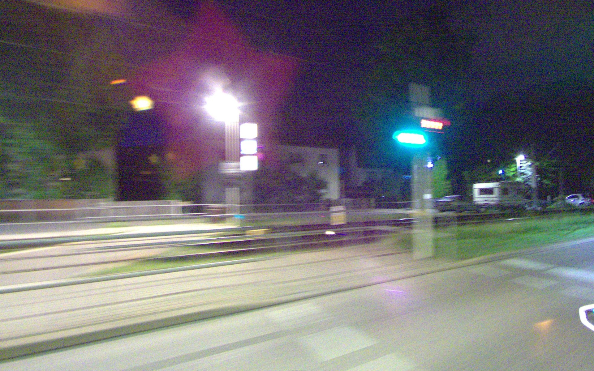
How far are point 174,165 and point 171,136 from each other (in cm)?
291

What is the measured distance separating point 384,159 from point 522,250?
1504 inches

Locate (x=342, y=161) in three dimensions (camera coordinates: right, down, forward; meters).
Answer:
(6.33, -3.65, 44.50)

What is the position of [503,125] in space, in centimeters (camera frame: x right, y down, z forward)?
(2779, -808, 4137)

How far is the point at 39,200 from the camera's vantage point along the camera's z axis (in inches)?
632

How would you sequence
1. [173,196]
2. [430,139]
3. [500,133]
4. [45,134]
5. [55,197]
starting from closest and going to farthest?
[430,139] < [45,134] < [55,197] < [173,196] < [500,133]

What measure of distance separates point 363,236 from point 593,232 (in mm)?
7462

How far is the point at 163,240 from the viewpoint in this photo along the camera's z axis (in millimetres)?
8723

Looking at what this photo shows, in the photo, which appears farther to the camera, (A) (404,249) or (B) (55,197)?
(B) (55,197)

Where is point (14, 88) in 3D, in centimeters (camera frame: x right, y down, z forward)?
(-1202, -402, 1285)

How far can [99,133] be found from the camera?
16.5m

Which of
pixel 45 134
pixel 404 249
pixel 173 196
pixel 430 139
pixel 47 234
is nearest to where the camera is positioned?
pixel 430 139

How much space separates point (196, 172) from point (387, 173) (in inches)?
1027

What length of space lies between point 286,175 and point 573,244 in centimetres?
1741

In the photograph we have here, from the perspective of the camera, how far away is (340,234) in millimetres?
9622

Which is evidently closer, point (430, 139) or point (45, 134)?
point (430, 139)

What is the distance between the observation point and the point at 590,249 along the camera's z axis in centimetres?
757

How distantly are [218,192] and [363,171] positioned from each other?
71.8ft

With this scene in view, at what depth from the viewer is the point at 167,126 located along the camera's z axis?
23830 mm

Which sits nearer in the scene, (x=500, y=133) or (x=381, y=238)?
(x=381, y=238)

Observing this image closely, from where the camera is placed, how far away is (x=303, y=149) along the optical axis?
33258mm

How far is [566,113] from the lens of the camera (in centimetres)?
2967

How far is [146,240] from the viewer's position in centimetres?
871
